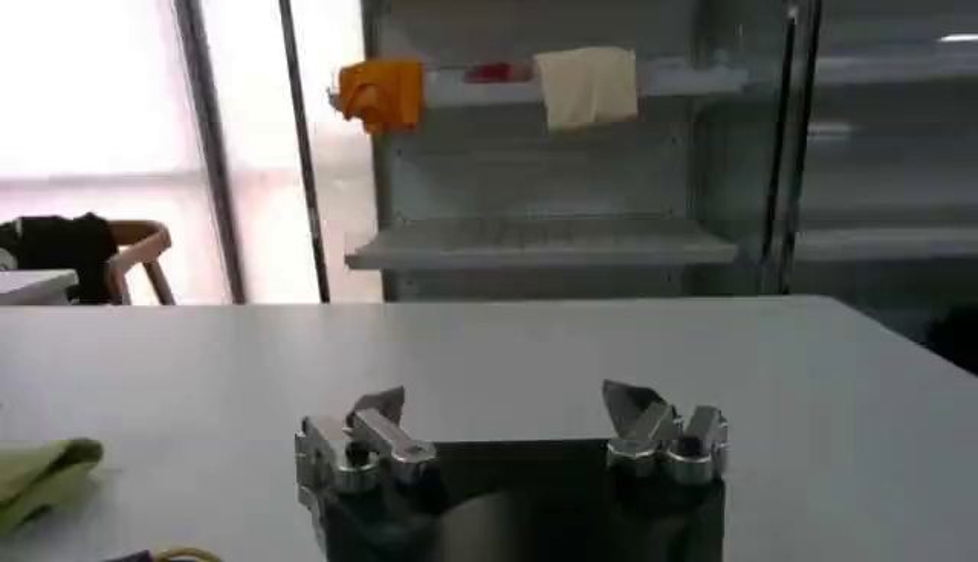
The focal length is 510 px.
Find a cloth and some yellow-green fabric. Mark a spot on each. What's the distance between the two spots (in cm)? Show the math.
Cloth: pixel (586, 75), depth ≈ 104.0 cm
Yellow-green fabric: pixel (46, 471), depth ≈ 31.7 cm
Difference in the image plane ≈ 73.0 cm
Depth difference = 104.0 - 31.7 = 72.3 cm
Distance = √(difference in the image plane² + depth difference²) = √(73.0² + 72.3²) = 102.7 cm
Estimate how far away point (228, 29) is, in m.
1.665
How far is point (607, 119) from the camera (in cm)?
106.3
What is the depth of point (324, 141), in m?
1.693
